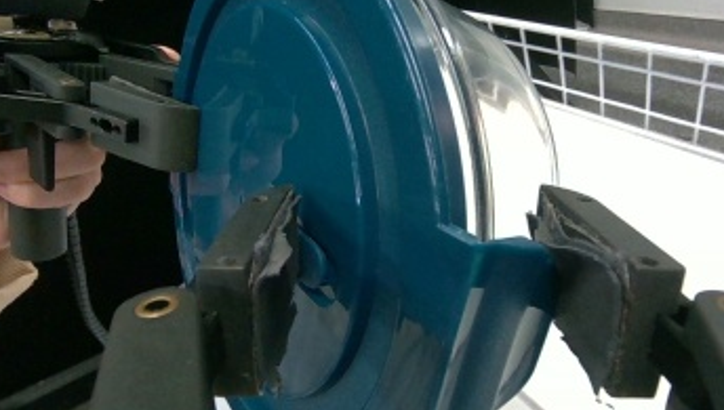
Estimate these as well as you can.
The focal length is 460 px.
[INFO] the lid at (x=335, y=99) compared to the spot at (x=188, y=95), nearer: the lid at (x=335, y=99)
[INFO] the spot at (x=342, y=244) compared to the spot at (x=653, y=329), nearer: the spot at (x=653, y=329)
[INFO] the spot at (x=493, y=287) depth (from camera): 7.0cm
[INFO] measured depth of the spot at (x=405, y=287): 8.2cm
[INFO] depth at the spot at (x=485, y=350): 7.3cm
